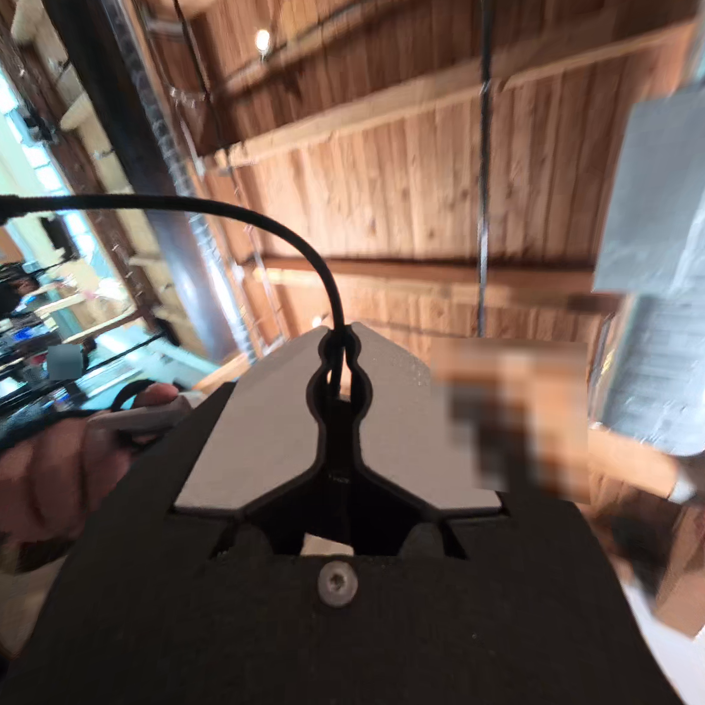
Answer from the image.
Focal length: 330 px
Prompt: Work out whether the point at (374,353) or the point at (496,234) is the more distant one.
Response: It would be the point at (496,234).

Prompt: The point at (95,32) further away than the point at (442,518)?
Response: yes

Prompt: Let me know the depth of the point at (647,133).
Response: Somewhere near 1.20 m.

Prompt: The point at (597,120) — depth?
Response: 1.93 m.

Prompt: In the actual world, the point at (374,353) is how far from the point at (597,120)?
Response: Best guess: 2.63 m.

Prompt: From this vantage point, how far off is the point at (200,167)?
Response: 3.64 m or so.

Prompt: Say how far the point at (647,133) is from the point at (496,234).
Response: That's roughly 1.36 m.

